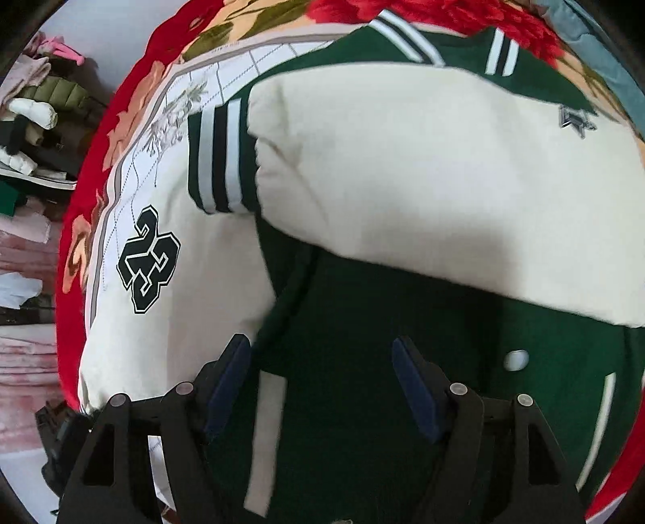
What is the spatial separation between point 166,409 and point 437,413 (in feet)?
0.283

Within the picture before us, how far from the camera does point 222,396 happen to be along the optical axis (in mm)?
76

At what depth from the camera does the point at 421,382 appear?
0.252ft

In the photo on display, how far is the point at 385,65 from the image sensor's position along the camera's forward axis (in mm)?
95

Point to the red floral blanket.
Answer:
[133,81]

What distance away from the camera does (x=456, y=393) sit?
68mm

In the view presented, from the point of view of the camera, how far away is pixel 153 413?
0.199 feet

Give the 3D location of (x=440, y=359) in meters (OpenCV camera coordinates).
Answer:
(0.054, 0.039, 0.098)

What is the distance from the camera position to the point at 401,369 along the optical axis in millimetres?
94

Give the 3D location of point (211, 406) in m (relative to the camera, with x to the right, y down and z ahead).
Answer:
(-0.036, 0.043, 0.067)

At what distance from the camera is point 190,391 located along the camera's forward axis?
0.069 meters

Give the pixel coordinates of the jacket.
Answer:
[363, 323]

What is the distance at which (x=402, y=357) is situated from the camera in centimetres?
9.4
